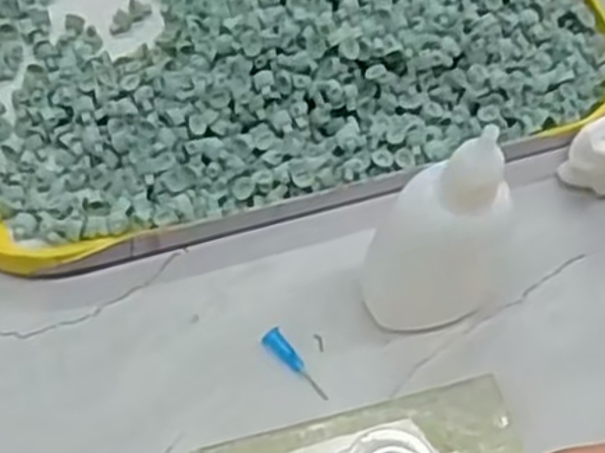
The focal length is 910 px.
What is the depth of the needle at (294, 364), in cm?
31.3
